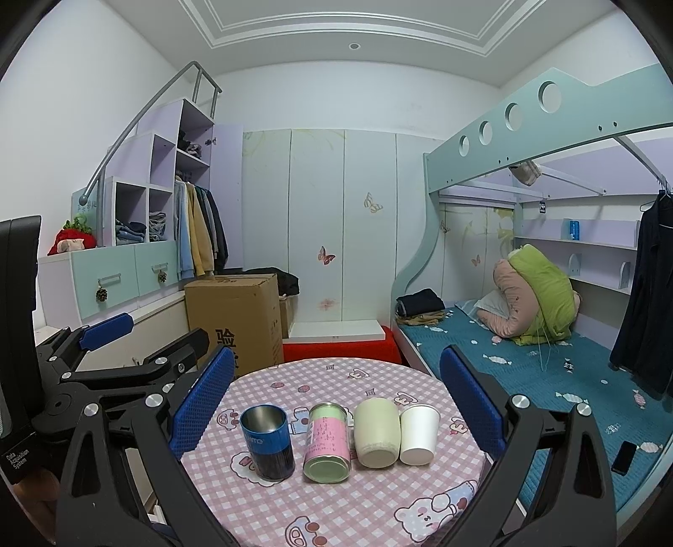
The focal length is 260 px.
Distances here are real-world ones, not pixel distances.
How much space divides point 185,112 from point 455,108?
2.125 m

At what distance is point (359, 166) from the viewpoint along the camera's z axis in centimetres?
177.8

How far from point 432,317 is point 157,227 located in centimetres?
176.0

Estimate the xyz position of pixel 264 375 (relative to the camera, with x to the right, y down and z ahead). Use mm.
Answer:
(-180, 257, 611)

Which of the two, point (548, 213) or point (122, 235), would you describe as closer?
point (122, 235)

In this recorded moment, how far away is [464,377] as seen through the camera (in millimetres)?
85

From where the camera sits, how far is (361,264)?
188.4 centimetres

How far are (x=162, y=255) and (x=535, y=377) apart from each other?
1.892 m

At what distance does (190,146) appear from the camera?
54.86 inches

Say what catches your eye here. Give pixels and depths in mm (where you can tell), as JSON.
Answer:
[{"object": "cardboard box", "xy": [236, 320], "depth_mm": 1169}, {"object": "white paper cup", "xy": [417, 434], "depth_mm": 319}, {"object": "pink checked cloth", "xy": [337, 505]}, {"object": "blue metal cup", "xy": [267, 442], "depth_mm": 271}, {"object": "blue mattress", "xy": [547, 370], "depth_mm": 867}, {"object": "cream cup", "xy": [377, 431], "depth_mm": 324}]

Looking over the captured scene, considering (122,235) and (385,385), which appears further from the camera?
(122,235)

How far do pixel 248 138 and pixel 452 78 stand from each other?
74.55 inches

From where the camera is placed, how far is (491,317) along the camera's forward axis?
146.3 centimetres

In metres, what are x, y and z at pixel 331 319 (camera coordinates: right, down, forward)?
(-0.029, 0.342, 1.930)

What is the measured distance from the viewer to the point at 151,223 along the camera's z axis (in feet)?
3.542

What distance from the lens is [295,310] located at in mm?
1905

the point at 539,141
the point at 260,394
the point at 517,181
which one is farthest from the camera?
the point at 517,181

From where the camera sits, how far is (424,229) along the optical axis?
185.7cm
